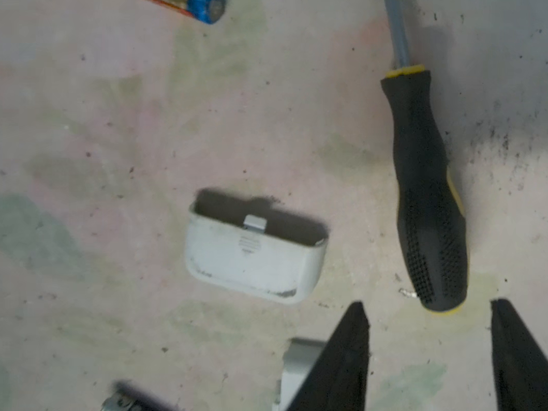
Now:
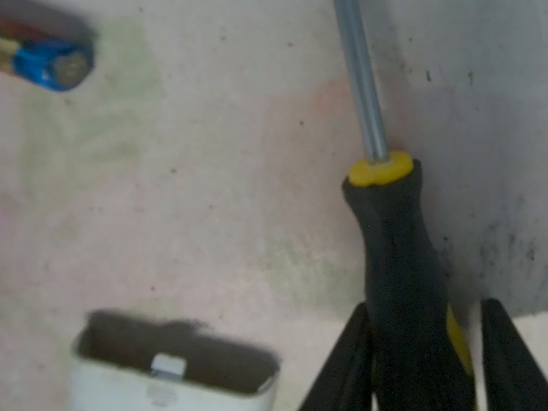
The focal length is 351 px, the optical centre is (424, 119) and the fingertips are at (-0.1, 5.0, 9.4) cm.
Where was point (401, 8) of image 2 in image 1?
out of view
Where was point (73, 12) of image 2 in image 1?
out of view
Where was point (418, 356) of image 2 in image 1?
[428, 194]
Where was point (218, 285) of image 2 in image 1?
[290, 169]
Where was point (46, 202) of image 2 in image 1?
[181, 106]
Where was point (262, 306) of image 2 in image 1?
[318, 186]
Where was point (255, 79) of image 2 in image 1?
[325, 19]
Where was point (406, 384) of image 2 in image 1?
[420, 214]
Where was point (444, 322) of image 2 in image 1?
[446, 175]
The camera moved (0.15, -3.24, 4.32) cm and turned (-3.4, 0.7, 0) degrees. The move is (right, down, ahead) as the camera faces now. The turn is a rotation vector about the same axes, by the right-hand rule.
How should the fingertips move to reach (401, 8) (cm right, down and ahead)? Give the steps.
Match in image 1: out of view, so can't triangulate
Depth by eye ≈ 7.7 cm
Right of the camera = (x - centre x) · depth / focal length = (401 - 424) · 7.7 / 351 = -0.5 cm
Down from the camera = (y - centre y) · depth / focal length = (8 - 119) · 7.7 / 351 = -2.4 cm
From the fingertips = (right, down, depth) - fingertips = (-0.5, -2.4, 7.7) - (-0.1, 5.0, 9.4) = (-0.4, -7.4, -1.7) cm
Is that point where the fingertips would close? no
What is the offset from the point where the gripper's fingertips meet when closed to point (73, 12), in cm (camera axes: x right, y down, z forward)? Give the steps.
Match in image 1: out of view, so can't triangulate
Depth by eye ≈ 7.6 cm
Right of the camera = (x - centre x) · depth / focal length = (73 - 424) · 7.6 / 351 = -7.6 cm
Down from the camera = (y - centre y) · depth / focal length = (12 - 119) · 7.6 / 351 = -2.3 cm
From the fingertips = (right, down, depth) - fingertips = (-7.6, -2.3, 7.6) - (-0.1, 5.0, 9.4) = (-7.5, -7.3, -1.8) cm
Is that point where the fingertips would close? no
